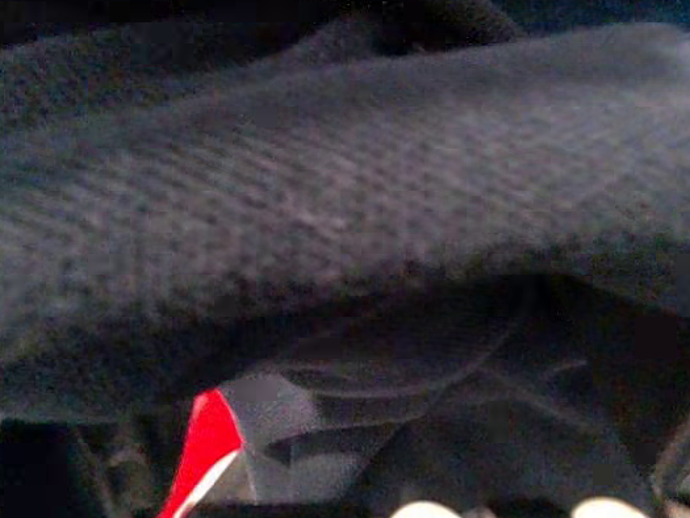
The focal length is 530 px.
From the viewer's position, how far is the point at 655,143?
6.8cm

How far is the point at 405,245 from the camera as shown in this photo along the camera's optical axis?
64 millimetres

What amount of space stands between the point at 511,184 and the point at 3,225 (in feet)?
0.199

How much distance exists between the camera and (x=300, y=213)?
6.3cm

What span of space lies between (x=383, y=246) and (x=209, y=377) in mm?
26

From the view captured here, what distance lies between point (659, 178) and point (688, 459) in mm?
35

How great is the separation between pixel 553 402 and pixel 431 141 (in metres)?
0.063

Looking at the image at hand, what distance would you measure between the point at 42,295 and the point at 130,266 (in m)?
0.010

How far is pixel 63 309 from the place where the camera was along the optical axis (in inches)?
2.36

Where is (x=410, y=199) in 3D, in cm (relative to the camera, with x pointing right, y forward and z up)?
(0.8, 6.4, 0.7)

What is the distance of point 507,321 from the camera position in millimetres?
87

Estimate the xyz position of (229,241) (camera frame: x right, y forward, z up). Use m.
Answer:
(-0.014, 0.063, 0.002)

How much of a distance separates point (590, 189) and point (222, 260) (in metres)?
0.046

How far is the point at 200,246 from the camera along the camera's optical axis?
63 millimetres

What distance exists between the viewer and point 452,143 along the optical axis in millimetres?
66

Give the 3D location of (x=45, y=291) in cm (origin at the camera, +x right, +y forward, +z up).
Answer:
(-3.4, 6.0, -0.4)

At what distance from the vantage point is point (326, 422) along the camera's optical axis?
0.106 m

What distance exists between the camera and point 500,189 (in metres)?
0.066
